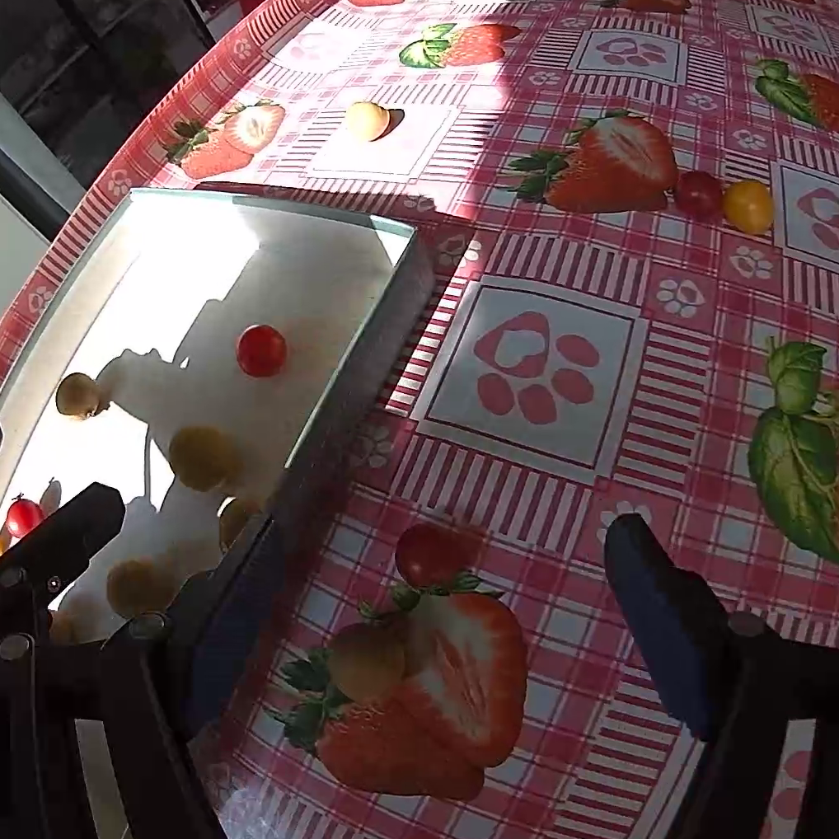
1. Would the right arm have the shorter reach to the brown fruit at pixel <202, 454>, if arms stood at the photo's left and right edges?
no
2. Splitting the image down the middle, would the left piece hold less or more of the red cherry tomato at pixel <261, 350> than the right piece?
more
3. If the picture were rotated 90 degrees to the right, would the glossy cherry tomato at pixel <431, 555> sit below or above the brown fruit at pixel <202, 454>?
below
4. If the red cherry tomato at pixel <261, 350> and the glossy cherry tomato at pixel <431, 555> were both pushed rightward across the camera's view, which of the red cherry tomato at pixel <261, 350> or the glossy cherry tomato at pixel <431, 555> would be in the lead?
the glossy cherry tomato
